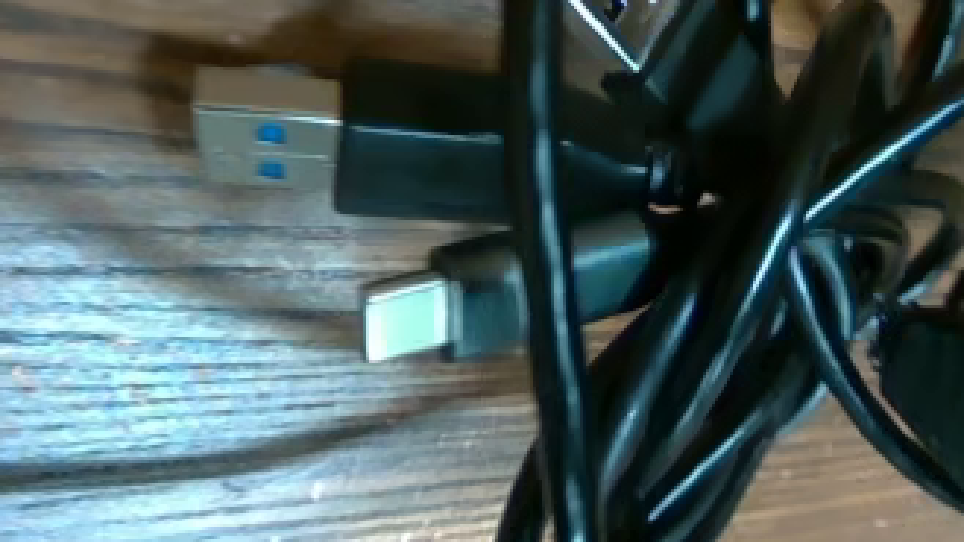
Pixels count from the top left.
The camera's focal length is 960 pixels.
I need the width of the small connector @ (x=265, y=109). Answer in meters. Answer: 0.014m
From where this photo was taken, how far away is the small connector @ (x=265, y=109) (meters)? Answer: 0.089m
